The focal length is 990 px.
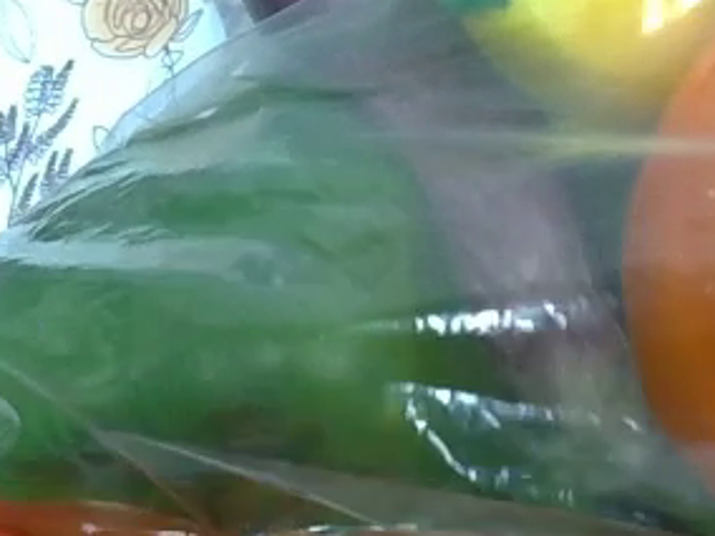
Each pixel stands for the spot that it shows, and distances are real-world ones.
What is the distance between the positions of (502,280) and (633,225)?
0.045 ft

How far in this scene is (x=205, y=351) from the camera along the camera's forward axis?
10.5 cm

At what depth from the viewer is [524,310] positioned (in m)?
0.099

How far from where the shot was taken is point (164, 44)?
234mm

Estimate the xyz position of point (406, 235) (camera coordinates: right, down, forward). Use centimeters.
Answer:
(0.5, -0.3, 10.6)

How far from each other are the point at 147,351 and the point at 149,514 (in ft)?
0.065

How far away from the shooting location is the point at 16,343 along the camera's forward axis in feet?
0.375

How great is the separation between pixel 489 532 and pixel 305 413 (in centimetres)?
2.2

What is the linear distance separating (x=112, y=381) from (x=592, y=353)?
0.051 metres

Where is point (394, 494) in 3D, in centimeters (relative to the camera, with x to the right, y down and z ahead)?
(0.4, 2.4, 10.1)

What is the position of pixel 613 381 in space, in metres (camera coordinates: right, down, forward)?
(0.025, 0.011, 0.096)

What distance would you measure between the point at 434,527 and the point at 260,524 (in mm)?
20

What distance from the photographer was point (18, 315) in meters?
0.116

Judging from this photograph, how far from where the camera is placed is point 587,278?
0.099 m

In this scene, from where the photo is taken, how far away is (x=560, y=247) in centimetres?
10.1

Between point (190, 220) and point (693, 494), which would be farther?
point (190, 220)

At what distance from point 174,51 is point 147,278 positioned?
13.2 cm

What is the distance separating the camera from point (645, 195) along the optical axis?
0.099 metres

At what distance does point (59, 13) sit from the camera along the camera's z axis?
0.242 metres

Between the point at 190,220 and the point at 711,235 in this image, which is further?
the point at 190,220
